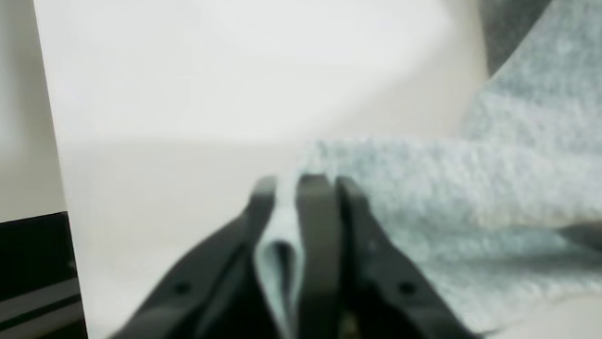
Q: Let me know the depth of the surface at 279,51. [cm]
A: 25.3 cm
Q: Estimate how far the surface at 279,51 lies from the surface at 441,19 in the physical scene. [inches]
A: 3.0 in
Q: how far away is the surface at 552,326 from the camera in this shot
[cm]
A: 20.2 cm
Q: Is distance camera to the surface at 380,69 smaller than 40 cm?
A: Yes
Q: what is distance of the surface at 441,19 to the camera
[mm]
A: 218 mm
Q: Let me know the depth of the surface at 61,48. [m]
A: 0.320 m
